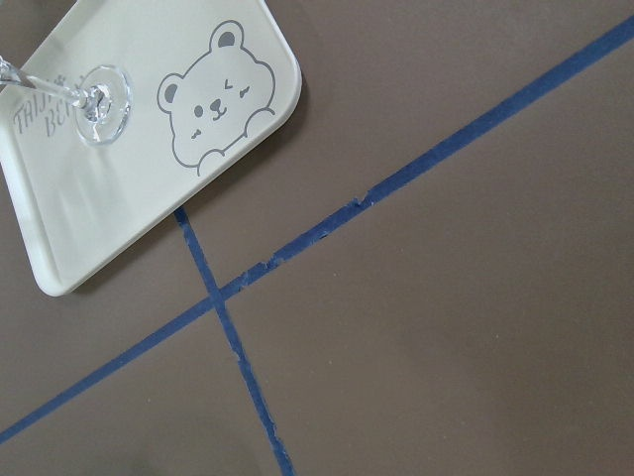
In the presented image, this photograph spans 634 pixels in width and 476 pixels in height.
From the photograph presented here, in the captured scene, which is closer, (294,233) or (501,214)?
(501,214)

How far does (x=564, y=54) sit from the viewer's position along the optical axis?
0.790 feet

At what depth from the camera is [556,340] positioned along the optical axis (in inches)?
9.34

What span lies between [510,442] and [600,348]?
0.069m

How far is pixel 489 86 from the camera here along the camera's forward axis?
0.257 m

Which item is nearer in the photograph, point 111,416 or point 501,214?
point 501,214

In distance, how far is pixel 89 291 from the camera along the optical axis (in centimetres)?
40.2

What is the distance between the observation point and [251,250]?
326 millimetres

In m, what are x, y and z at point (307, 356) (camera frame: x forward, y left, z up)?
(0.302, 0.007, -0.079)

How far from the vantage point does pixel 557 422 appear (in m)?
0.235

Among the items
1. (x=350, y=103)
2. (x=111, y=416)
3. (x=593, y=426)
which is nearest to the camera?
(x=593, y=426)

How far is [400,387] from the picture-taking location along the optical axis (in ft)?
0.896

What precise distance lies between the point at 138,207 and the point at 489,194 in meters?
0.272

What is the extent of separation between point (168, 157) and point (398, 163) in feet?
0.618

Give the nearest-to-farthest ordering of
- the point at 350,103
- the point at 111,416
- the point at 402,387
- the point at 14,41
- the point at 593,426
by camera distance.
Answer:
1. the point at 593,426
2. the point at 402,387
3. the point at 350,103
4. the point at 111,416
5. the point at 14,41

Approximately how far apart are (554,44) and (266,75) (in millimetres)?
181

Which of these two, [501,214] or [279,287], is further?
[279,287]

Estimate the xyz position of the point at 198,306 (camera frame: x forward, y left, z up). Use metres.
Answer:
(0.346, 0.090, -0.053)

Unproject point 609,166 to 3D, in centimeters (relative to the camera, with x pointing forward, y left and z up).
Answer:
(23.0, -14.6, 3.5)

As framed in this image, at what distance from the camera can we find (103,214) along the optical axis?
1.297 feet

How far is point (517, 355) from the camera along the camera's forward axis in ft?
0.805

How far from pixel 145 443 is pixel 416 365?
0.773 ft

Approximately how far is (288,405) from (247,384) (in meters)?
0.035
